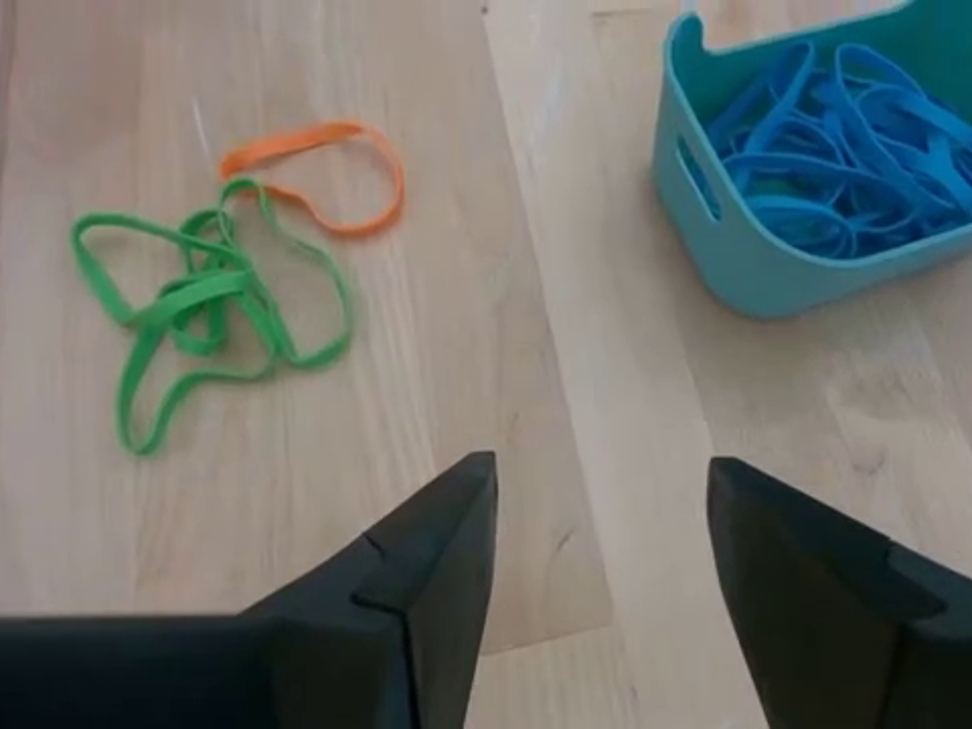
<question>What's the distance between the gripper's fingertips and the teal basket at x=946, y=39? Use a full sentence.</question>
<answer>From the fingertips, the distance to the teal basket comes to 26 cm.</answer>
